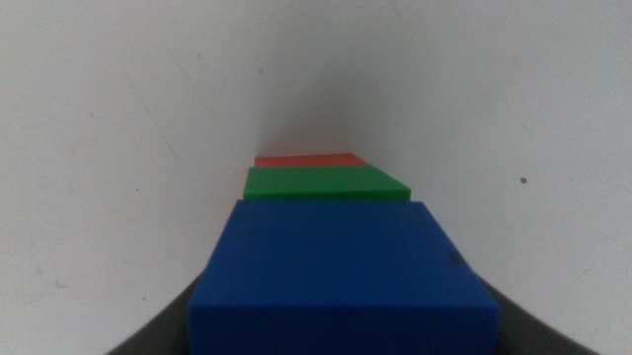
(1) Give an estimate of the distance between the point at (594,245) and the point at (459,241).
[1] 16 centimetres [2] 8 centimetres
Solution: [2]
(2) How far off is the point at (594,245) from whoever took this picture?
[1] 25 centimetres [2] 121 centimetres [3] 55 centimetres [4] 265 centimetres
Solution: [1]
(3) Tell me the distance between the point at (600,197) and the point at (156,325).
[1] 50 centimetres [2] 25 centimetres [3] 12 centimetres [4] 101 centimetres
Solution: [2]
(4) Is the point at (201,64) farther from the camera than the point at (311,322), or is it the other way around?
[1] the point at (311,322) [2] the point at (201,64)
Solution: [2]
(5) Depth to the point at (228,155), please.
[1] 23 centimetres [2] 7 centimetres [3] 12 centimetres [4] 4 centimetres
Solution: [1]
